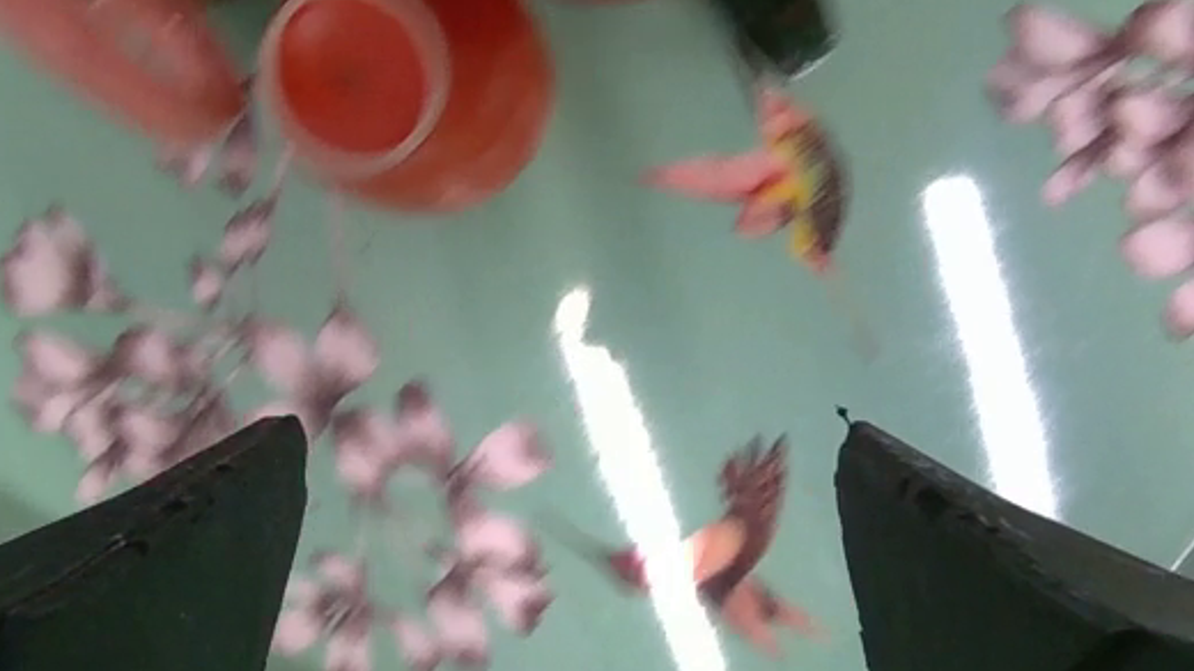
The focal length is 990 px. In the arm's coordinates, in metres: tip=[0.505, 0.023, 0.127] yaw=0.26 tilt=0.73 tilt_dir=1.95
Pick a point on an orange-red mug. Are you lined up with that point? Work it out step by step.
Orange-red mug: at (400, 60)
Going straight down, the gripper lands at: (615, 323)
Gap right in the image ≈ -0.038 m
Gap up in the image ≈ 0.061 m
Image right, in the arm's axes = (cos(yaw), sin(yaw)) = (cos(0.26), sin(0.26)) = (0.966, 0.257)
Image up, in the arm's axes = (-sin(yaw), cos(yaw)) = (-0.257, 0.966)
Move = gap right × image right + gap up × image up = -0.038 × (0.966, 0.257) + 0.061 × (-0.257, 0.966) = (-0.052, 0.049) m
Goal = tip + move = (0.505, 0.023) + (-0.052, 0.049) = (0.453, 0.072) m
Distance to move = √((-0.052)² + 0.049²) = 0.071 m
Lined up (within 0.02 m)? 0.071 ≥ 0.02, so no
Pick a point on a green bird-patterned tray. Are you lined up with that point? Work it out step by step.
Green bird-patterned tray: at (1119, 233)
Going straight down, the gripper lands at: (615, 323)
Gap right in the image ≈ 0.122 m
Gap up in the image ≈ 0.024 m
Image right, in the arm's axes = (cos(yaw), sin(yaw)) = (cos(0.26), sin(0.26)) = (0.966, 0.257)
Image up, in the arm's axes = (-sin(yaw), cos(yaw)) = (-0.257, 0.966)
Move = gap right × image right + gap up × image up = 0.122 × (0.966, 0.257) + 0.024 × (-0.257, 0.966) = (0.112, 0.055) m
Goal = tip + move = (0.505, 0.023) + (0.112, 0.055) = (0.617, 0.078) m
Distance to move = √(0.112² + 0.055²) = 0.125 m
Lined up (within 0.02 m)? 0.125 ≥ 0.02, so no
